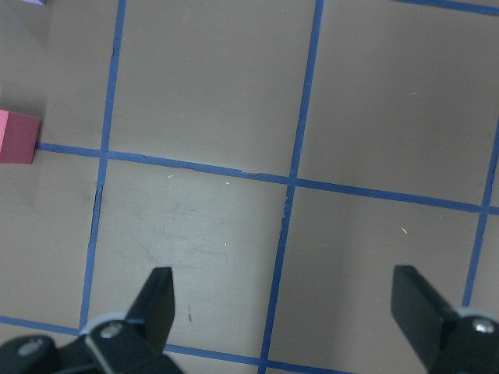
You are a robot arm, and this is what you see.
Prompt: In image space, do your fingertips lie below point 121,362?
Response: no

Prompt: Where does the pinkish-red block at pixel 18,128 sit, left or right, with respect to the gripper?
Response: left

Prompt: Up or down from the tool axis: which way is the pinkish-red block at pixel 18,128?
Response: up

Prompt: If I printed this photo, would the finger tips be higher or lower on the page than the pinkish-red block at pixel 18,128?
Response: lower

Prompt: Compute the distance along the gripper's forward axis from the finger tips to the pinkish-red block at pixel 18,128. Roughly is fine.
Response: 273 mm

